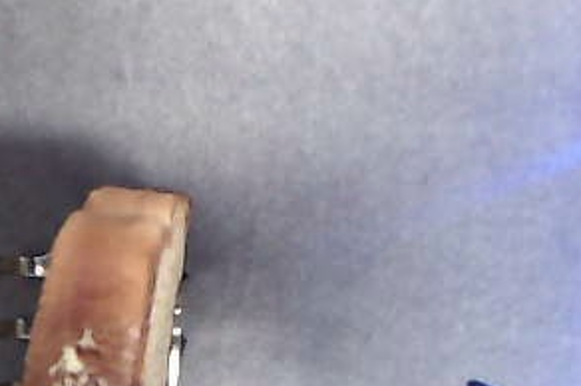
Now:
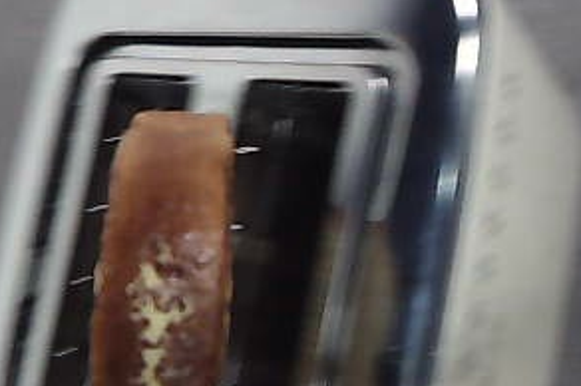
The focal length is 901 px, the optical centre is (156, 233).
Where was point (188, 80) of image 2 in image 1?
out of view
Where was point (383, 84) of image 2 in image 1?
out of view
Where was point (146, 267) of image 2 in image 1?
moved
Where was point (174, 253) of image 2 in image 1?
moved
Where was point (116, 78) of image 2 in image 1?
out of view
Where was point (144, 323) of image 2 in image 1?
moved
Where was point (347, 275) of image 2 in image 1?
out of view
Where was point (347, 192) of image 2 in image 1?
out of view
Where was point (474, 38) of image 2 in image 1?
out of view
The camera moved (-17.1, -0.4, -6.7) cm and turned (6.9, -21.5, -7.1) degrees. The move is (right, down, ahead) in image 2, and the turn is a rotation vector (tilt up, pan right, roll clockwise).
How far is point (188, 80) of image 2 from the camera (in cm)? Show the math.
Match in image 1: out of view, so can't triangulate
Depth by eye: about 29.0 cm
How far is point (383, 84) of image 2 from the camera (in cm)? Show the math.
Match in image 1: out of view, so can't triangulate
Depth by eye: about 24.9 cm
